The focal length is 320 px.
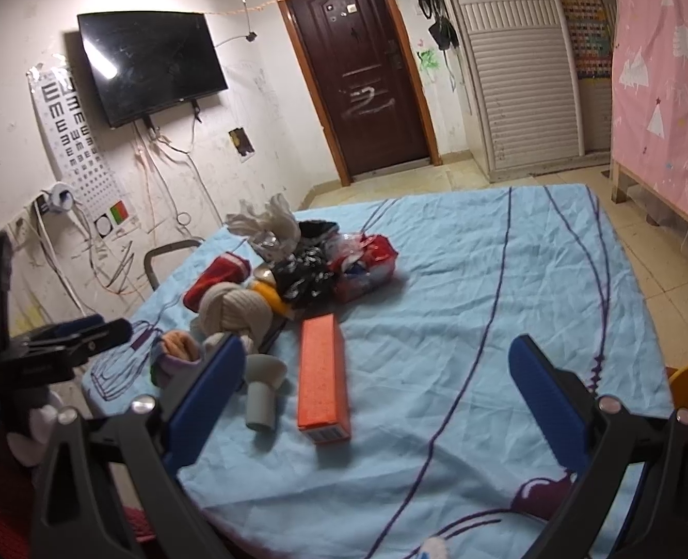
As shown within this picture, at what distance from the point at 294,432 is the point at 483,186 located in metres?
2.16

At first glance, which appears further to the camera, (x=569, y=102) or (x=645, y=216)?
(x=569, y=102)

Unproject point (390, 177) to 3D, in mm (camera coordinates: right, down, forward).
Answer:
(392, -863, 2585)

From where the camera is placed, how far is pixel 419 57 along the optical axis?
1.98 metres

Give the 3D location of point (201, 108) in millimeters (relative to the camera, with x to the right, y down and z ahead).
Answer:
(-821, -918, 1448)

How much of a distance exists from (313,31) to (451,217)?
263.2 cm

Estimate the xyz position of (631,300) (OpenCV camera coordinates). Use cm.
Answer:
(20.1, 2.1, 15.6)

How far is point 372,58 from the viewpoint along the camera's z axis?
84.04 inches

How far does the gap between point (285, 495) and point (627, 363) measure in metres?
0.21

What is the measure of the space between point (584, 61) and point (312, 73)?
6.924ft

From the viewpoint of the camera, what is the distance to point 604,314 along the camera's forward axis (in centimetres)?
16.1

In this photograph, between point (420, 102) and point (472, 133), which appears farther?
point (420, 102)

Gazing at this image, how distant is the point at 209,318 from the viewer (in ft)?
0.80

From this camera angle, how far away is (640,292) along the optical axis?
0.514ft

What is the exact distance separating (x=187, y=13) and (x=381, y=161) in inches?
79.13

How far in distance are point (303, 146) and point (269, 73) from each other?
73.4 cm

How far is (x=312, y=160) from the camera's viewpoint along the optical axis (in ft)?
8.83

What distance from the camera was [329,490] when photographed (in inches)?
5.68

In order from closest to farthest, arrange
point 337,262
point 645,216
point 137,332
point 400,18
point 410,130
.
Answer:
1. point 337,262
2. point 137,332
3. point 645,216
4. point 400,18
5. point 410,130

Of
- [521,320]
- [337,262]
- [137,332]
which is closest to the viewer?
[521,320]

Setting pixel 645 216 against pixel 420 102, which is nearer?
pixel 645 216

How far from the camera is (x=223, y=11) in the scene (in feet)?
5.05

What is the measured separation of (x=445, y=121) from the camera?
228.7cm
